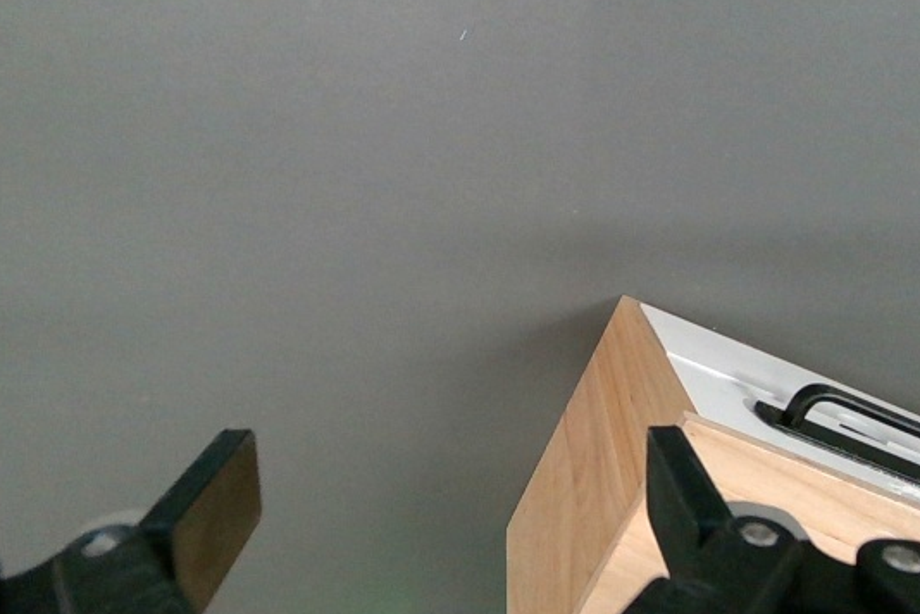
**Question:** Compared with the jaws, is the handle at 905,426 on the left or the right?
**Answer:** Right

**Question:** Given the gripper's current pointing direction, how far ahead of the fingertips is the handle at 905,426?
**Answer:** About 0.253 meters

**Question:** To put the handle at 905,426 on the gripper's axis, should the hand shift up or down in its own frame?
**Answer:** Down

